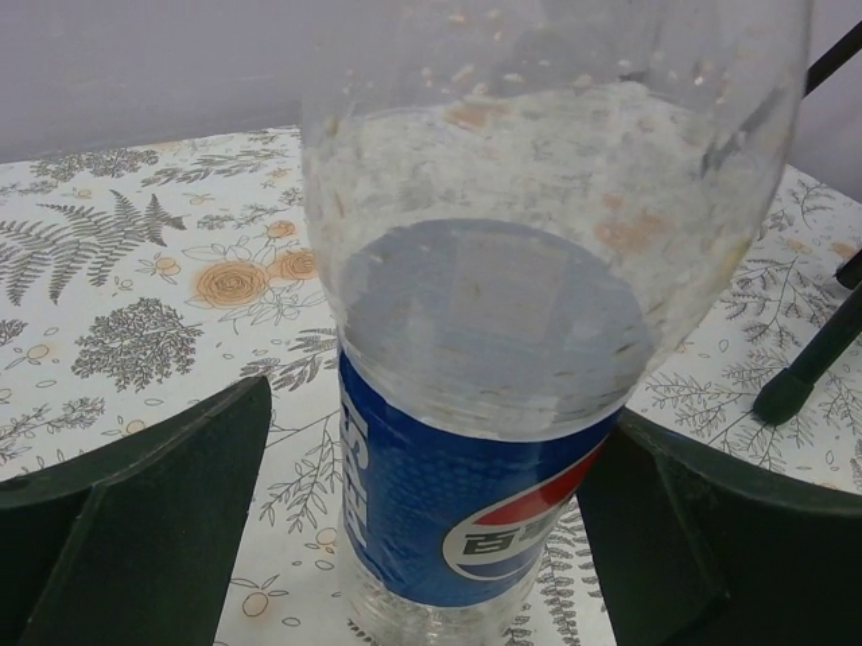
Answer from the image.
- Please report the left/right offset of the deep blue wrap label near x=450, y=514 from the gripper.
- Just about 0.7 cm to the right.
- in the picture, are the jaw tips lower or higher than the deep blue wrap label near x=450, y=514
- The jaw tips are higher in the picture.
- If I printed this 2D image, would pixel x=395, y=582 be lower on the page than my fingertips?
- Yes.
